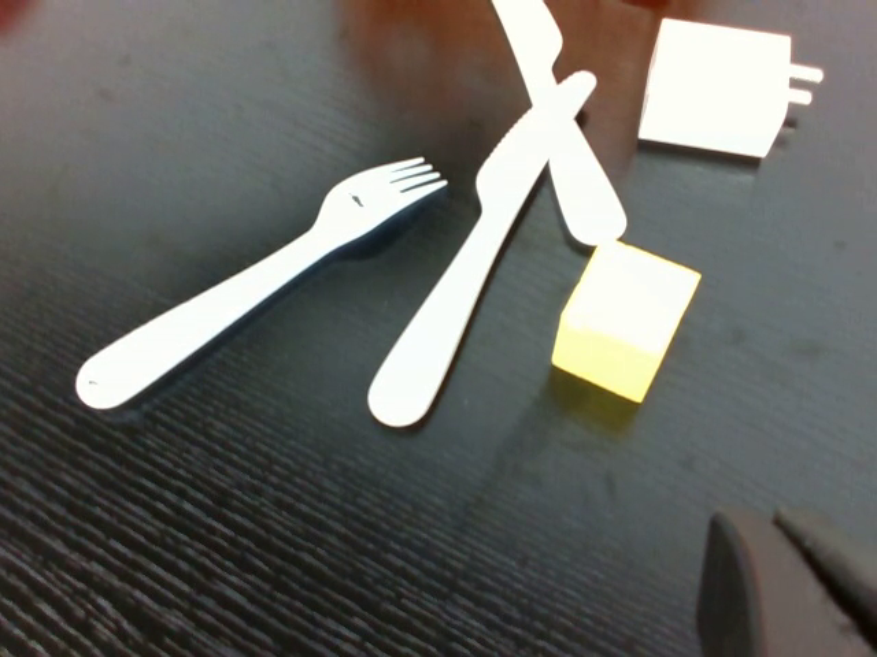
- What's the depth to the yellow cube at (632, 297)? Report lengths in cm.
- 26.7 cm.
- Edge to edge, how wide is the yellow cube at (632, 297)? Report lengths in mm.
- 34 mm.
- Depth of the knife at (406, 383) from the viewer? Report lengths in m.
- 0.290 m.
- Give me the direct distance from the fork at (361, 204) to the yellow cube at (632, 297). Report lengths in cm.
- 11.0 cm.
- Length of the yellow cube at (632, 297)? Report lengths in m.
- 0.047 m.
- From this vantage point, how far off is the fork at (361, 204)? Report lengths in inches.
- 12.4 in.
